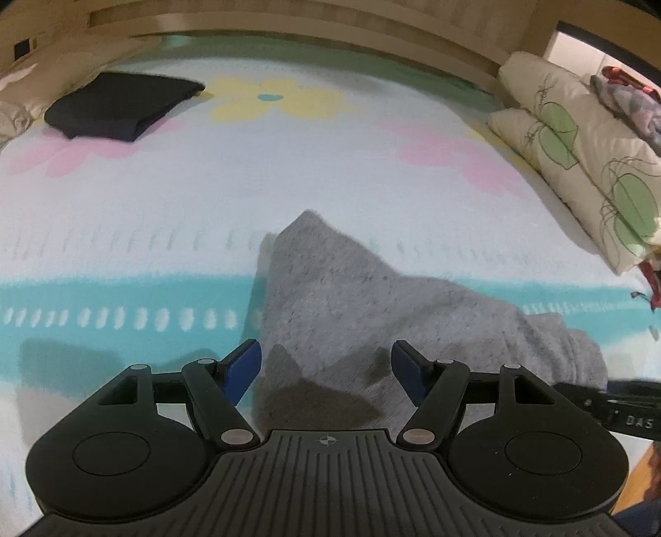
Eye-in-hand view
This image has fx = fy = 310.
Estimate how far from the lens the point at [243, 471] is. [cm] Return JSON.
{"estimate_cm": 5.1}
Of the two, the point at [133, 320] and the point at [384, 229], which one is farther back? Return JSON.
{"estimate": "point at [384, 229]"}
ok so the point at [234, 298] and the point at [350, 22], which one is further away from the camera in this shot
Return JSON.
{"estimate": "point at [350, 22]"}
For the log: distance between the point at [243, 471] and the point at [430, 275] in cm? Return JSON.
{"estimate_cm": 25.2}
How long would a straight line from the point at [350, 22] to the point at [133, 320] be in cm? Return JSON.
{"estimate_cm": 121.5}
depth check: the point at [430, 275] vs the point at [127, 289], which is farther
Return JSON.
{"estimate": "point at [430, 275]"}
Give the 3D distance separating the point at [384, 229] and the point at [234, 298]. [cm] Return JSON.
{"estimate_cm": 16.1}
